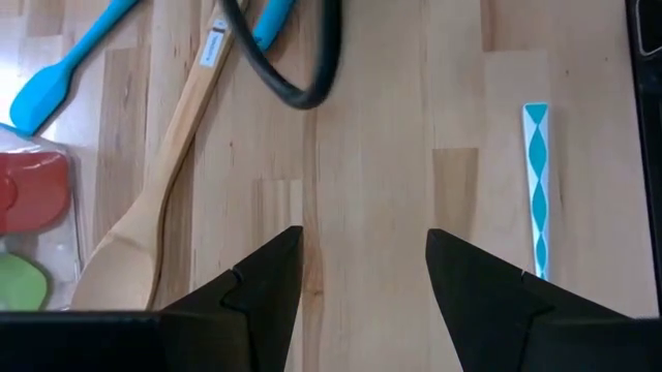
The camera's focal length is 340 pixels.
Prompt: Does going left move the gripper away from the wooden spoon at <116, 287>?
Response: No.

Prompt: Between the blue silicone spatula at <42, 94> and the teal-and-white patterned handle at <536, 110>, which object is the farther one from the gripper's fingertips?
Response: blue silicone spatula

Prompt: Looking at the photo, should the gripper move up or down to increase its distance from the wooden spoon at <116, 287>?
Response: up

